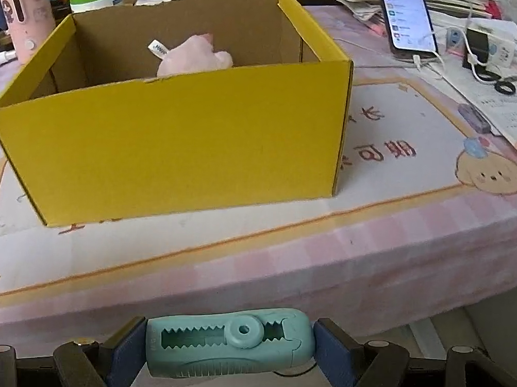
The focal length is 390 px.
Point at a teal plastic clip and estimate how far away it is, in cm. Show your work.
Location: (231, 348)
Opposite edges: (227, 313), (232, 374)
Span in pixels = √((232 - 227)² + (374 - 313)²) = 61 px
Actual span ≈ 2.1 cm
Distance from the camera = focal length · actual span / span in pixels = 390 · 2.1 / 61 = 13.4 cm
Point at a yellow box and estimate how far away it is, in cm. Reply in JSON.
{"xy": [182, 150], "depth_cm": 25.0}
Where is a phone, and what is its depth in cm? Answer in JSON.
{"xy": [406, 13], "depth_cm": 44.8}
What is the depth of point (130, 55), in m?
0.389
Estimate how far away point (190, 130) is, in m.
0.239
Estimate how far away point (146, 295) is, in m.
0.252
